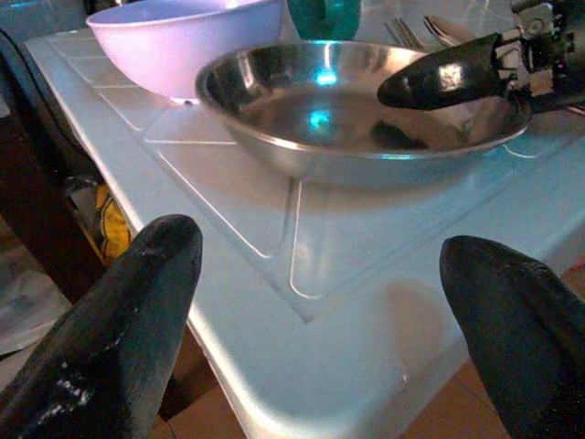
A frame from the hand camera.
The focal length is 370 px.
Give me the range from the camera to the spot at pixel x=406, y=240. I need it in centimetres. -> 13.8cm.
How far away does the spot at pixel x=207, y=337 sit from the point where this was shot in centimetres? -> 11.6cm.
what's the real distance the spot at pixel x=406, y=240 to the spot at pixel x=140, y=194
I need it in centimetres. -> 12.9cm.
Estimate the camera's range to the spot at pixel x=180, y=246. I need it in centimetres. -> 8.3cm.
So how far is the spot at pixel x=207, y=337 from the spot at pixel x=430, y=356 in centimetres? -> 6.6cm.
Does the spot at pixel x=462, y=89 fall at a range of less than 34cm from the camera? -> Yes.
What depth would a depth sensor at the camera report for the spot at pixel x=15, y=155 in centimetres? -> 38.4cm.
